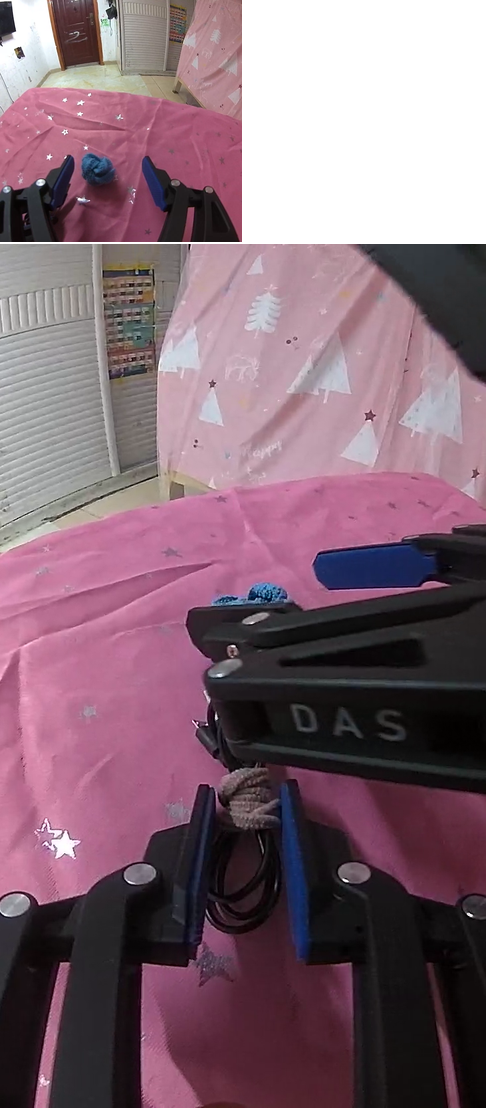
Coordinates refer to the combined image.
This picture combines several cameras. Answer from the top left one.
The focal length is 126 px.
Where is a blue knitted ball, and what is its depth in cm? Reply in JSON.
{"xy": [98, 172], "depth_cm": 10.8}
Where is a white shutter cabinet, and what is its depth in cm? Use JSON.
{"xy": [142, 34], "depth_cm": 141.5}
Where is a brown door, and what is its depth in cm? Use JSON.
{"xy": [77, 30], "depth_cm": 179.9}
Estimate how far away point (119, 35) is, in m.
1.47
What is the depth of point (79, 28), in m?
1.77
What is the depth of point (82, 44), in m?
2.04
